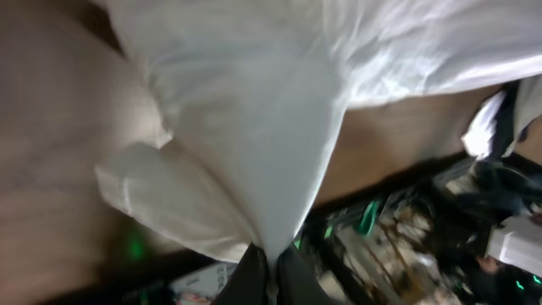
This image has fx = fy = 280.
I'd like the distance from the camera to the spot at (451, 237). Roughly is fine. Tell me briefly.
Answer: Along the camera's viewing axis, the spot at (451, 237) is 46cm out.
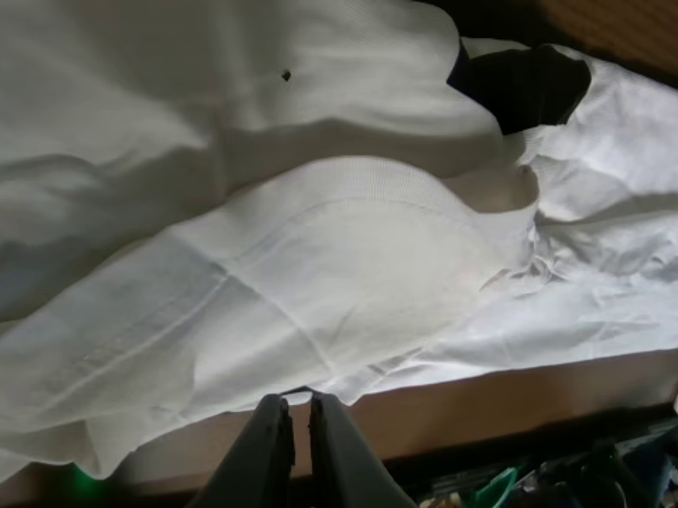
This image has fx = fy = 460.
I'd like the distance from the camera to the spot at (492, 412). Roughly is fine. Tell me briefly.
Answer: Along the camera's viewing axis, the spot at (492, 412) is 38cm out.
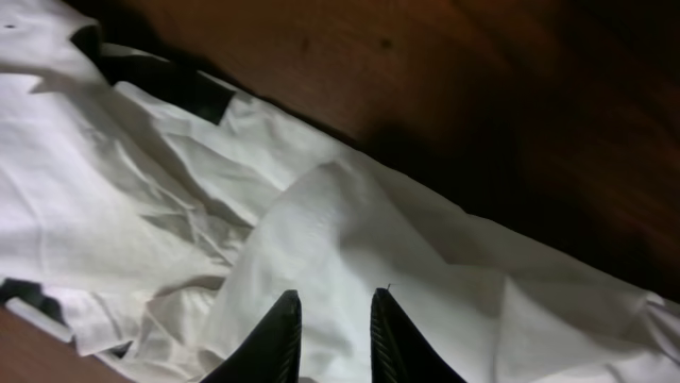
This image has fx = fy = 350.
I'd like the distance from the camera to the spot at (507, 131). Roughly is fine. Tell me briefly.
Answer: Along the camera's viewing axis, the spot at (507, 131) is 16cm out.
